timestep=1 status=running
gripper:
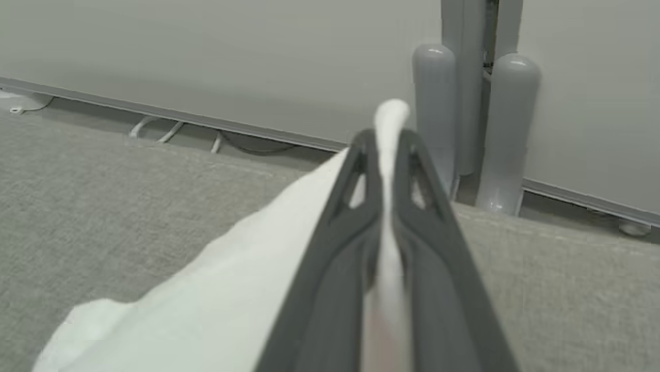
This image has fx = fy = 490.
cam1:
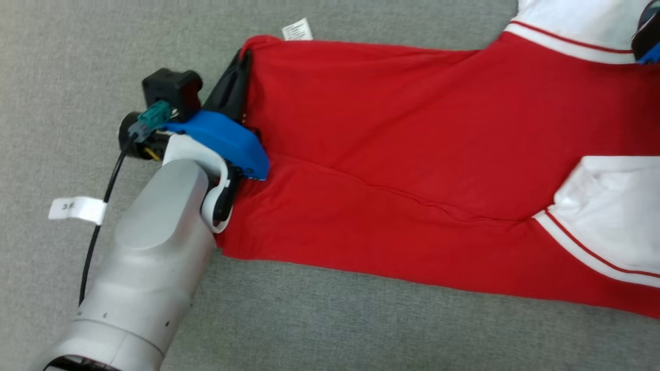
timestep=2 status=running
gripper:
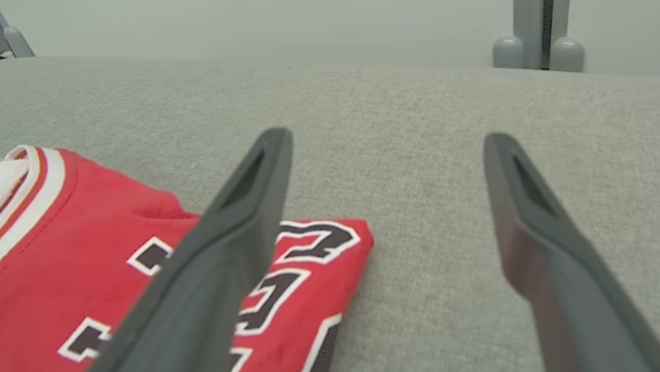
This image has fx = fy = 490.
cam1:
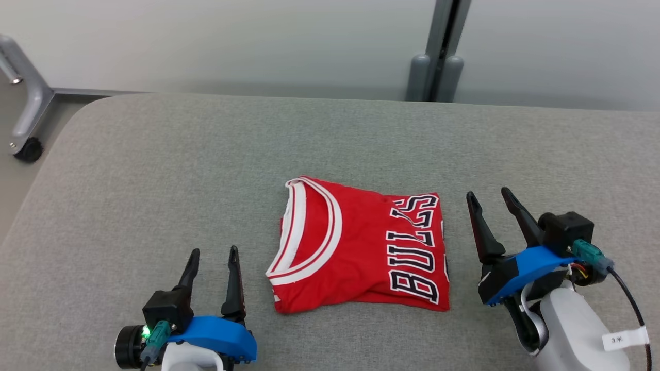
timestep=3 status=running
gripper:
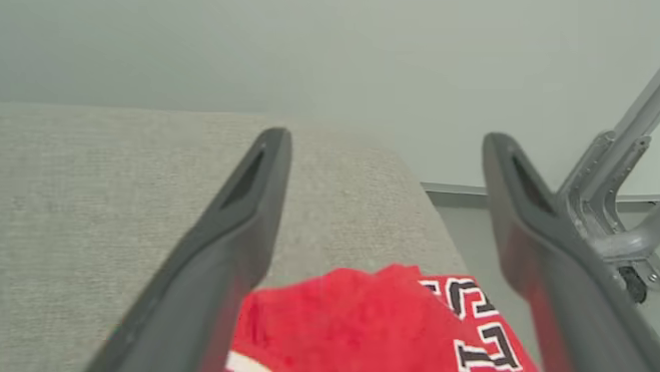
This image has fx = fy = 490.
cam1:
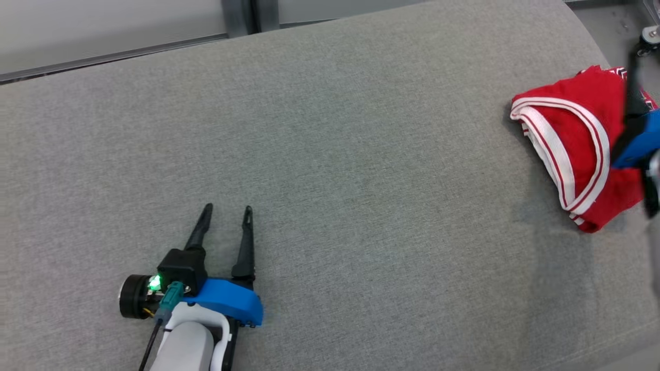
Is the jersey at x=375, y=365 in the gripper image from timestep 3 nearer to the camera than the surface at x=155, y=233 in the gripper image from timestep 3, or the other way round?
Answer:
The jersey at x=375, y=365 in the gripper image from timestep 3.
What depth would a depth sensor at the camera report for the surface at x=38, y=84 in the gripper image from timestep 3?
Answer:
~24.2 inches.
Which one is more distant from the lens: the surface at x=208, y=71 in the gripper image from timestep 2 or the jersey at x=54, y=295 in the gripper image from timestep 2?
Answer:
The surface at x=208, y=71 in the gripper image from timestep 2.
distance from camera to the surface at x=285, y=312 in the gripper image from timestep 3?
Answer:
~8.8 inches.
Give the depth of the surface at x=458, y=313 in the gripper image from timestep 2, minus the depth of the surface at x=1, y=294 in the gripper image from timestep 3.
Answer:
-2.1 inches.
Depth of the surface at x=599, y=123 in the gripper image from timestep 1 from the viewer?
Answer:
~15.6 inches.
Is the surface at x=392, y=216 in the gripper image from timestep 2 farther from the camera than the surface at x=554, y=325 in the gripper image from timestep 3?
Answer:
Yes.
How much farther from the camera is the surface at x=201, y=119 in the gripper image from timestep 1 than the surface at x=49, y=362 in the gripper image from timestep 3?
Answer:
14.1 inches.
